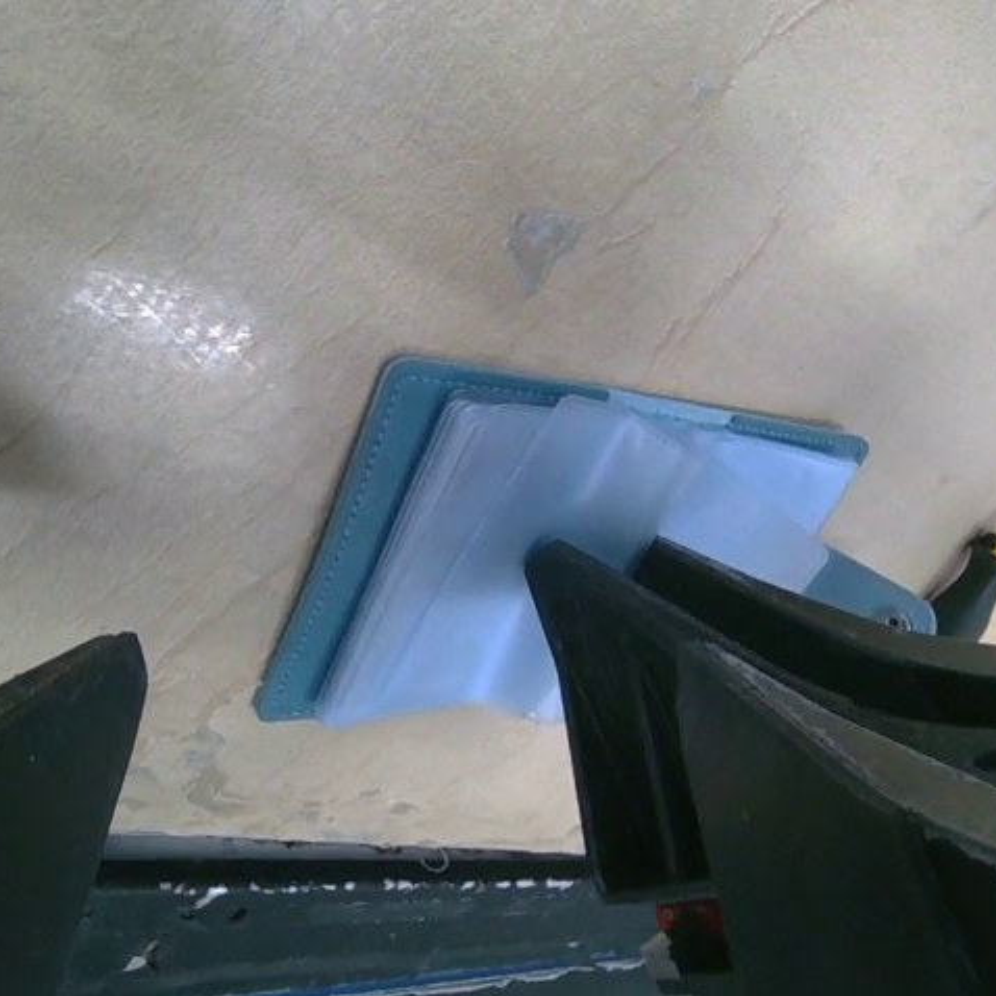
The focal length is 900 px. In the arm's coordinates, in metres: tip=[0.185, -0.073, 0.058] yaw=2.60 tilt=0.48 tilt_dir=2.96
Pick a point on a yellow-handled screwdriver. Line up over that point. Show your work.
Yellow-handled screwdriver: at (994, 567)
Spot straight below the gripper: (300, 477)
Error right in the picture ≈ 0.264 m
Error up in the picture ≈ -0.118 m
Picture right, in the arm's axes = (cos(yaw), sin(yaw)) = (cos(2.60), sin(2.60)) = (-0.857, 0.516)
Picture up, in the arm's axes = (-sin(yaw), cos(yaw)) = (-0.516, -0.857)
Move = error right * picture right + error up * picture up = 0.264 * (-0.857, 0.516) + (-0.118) * (-0.516, -0.857) = (-0.165, 0.237) m
New position = tip + move = (0.185, -0.073) + (-0.165, 0.237) = (0.020, 0.164) m
Distance to move = sqrt((-0.165)^2 + 0.237^2) = 0.289 m
Lined up already (within 0.02 m)? 0.289 >= 0.02, so no
